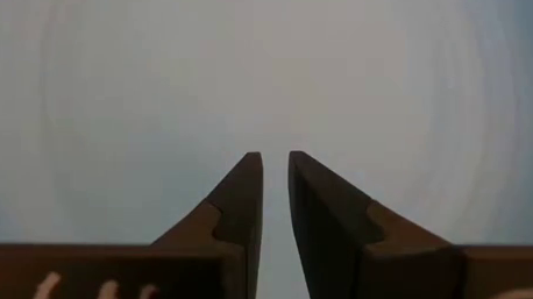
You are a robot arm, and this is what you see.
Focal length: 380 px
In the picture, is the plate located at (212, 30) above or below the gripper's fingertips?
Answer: Above.
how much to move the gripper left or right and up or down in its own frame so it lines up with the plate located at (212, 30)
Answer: 21 mm to the left, then 27 mm up.
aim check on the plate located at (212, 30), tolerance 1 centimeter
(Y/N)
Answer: N.
